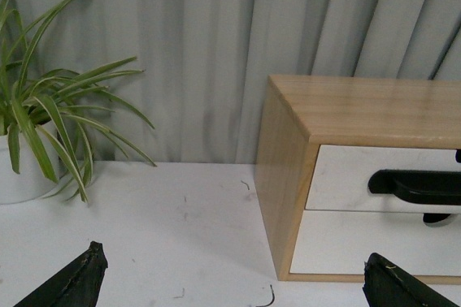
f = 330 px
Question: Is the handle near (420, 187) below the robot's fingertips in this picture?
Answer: no

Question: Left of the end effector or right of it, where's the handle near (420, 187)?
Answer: right

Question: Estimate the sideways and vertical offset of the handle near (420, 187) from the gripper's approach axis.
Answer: 21.3 centimeters to the right and 9.7 centimeters down

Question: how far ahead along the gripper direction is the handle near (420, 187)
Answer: about 20.0 centimeters

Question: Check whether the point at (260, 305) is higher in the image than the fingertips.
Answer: no

